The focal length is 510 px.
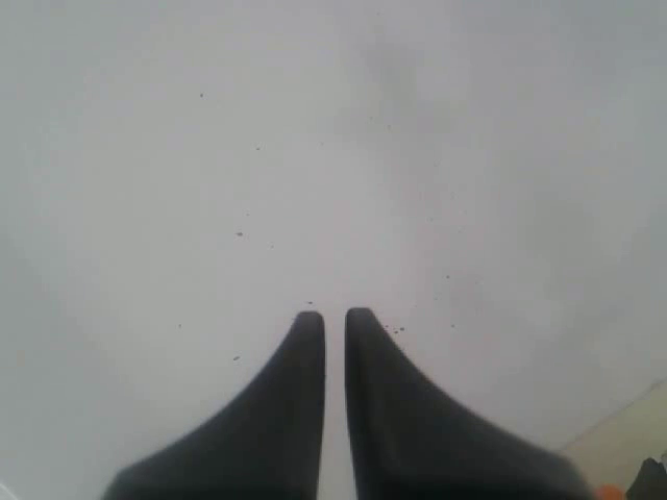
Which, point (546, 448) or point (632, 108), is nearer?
point (632, 108)

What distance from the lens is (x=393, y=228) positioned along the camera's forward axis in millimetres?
643

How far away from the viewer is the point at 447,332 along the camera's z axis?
0.691 m

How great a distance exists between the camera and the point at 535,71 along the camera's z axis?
24.72 inches

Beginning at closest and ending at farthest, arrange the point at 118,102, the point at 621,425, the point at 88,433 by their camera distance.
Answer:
the point at 118,102 → the point at 88,433 → the point at 621,425

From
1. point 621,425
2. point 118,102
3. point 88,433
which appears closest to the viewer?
point 118,102

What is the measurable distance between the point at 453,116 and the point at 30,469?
2.202 feet

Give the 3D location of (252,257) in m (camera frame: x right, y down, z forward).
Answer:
(-0.095, 0.038, 0.620)

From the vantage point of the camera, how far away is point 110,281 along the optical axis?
1.955ft

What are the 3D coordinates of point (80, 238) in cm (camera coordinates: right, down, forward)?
(-28.0, 1.3, 57.8)

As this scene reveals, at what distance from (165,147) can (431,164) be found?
1.031 ft

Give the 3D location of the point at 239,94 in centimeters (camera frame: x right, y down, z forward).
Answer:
(-10.3, -14.8, 57.3)

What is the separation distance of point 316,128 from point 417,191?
0.148m

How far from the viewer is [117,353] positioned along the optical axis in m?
0.617

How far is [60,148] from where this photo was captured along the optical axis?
55.3cm

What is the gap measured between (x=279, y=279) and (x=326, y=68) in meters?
0.257

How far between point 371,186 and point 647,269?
0.417 metres

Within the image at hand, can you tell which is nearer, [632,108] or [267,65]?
[267,65]

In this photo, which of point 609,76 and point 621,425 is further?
point 621,425

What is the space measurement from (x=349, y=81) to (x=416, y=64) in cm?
8.2

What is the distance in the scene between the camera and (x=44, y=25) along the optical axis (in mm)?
523

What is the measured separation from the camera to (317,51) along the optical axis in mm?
579

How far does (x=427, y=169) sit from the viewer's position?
633 millimetres
